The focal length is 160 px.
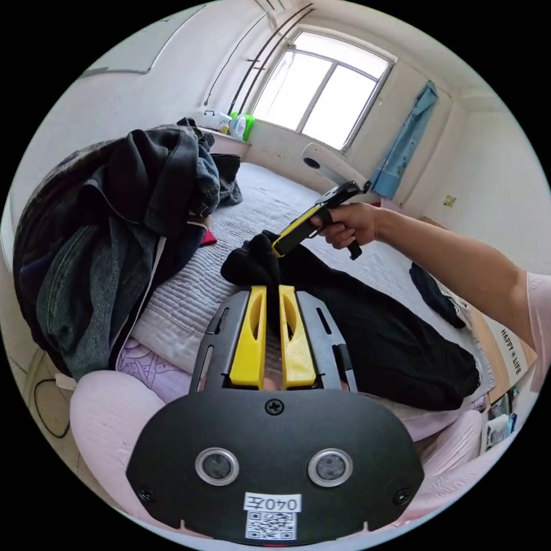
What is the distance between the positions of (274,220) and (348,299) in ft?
1.306

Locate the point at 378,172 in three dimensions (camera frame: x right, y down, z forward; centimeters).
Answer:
(134.3, -144.6, 161.7)

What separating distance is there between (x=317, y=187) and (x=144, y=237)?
2.372 metres

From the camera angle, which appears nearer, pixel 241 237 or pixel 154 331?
pixel 154 331

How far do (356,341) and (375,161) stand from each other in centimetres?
246.8

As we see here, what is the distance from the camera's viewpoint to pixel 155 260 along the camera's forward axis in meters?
0.174

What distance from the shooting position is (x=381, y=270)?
69.8cm

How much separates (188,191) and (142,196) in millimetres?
63

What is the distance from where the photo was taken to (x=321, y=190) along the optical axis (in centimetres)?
203.5

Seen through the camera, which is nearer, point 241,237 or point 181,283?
point 181,283

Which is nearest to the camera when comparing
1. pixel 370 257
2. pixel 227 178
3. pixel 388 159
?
pixel 227 178

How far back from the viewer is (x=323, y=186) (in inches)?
79.06

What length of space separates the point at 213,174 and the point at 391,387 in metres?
0.472

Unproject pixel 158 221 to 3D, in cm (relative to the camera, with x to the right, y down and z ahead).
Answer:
(-14.1, -7.0, 15.2)

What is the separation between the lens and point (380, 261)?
802 millimetres

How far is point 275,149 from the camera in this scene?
1.822 m

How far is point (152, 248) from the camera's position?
0.163 metres

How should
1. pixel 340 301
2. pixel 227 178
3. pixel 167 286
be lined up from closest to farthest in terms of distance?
pixel 167 286 < pixel 340 301 < pixel 227 178

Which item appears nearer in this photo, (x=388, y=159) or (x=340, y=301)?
(x=340, y=301)

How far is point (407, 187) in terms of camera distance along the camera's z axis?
1.642 metres

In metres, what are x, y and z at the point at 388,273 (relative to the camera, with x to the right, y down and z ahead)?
(0.567, -0.039, 0.712)

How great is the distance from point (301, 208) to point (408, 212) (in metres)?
2.129

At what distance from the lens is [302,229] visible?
0.777ft
